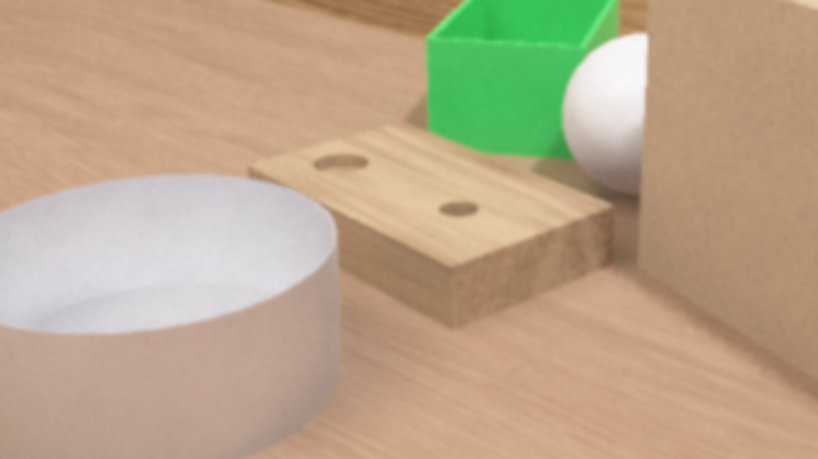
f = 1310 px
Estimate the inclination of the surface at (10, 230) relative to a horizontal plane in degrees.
Approximately 90 degrees.
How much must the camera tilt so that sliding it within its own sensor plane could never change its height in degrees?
Approximately 66 degrees.
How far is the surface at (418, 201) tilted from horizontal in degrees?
Approximately 0 degrees.
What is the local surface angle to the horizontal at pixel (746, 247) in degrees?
Approximately 90 degrees.
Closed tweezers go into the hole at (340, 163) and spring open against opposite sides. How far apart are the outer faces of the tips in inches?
Approximately 1 inch.
